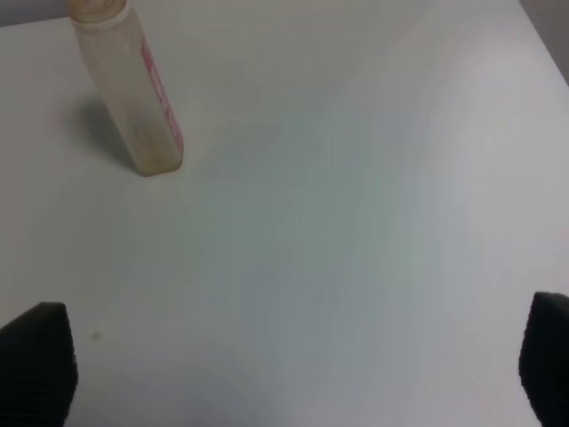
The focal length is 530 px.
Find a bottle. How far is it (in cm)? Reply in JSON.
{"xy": [117, 57], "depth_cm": 33.7}
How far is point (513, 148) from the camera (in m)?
0.423
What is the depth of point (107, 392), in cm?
32.9
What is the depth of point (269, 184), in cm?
42.0
